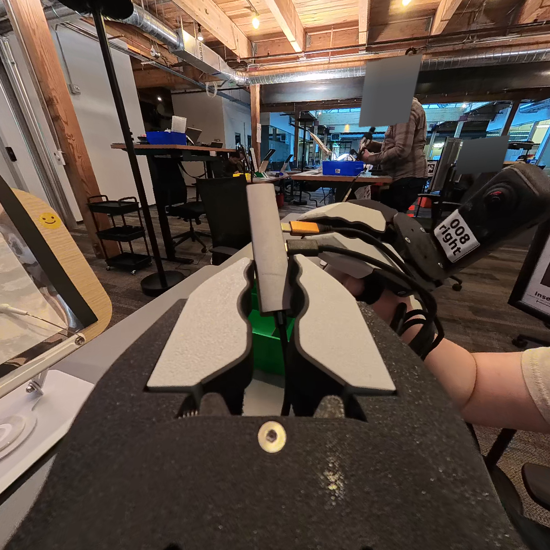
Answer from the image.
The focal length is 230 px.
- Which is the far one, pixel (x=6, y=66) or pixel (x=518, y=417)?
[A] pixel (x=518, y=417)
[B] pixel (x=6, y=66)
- [B]
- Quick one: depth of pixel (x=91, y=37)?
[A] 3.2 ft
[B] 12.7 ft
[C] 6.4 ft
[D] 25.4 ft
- [B]
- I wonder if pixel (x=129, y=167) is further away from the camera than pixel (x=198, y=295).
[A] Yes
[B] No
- [A]
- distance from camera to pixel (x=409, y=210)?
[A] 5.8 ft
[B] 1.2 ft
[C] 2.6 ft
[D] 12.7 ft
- [D]
